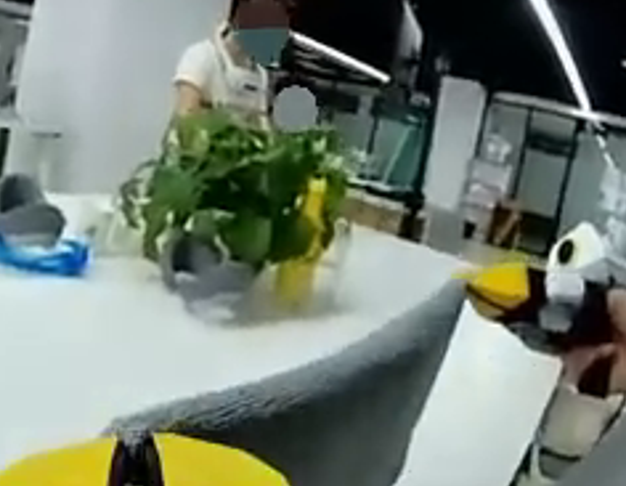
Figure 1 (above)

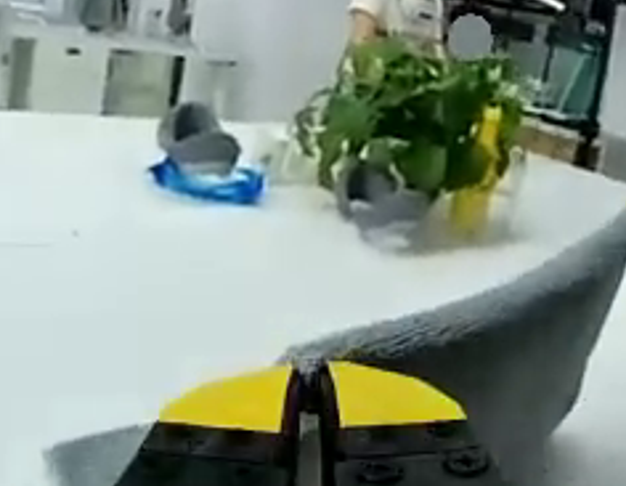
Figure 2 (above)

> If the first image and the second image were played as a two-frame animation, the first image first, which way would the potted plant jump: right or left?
right
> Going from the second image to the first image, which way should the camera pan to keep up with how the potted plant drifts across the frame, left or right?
left
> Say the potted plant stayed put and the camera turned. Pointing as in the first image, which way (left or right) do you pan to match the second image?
left
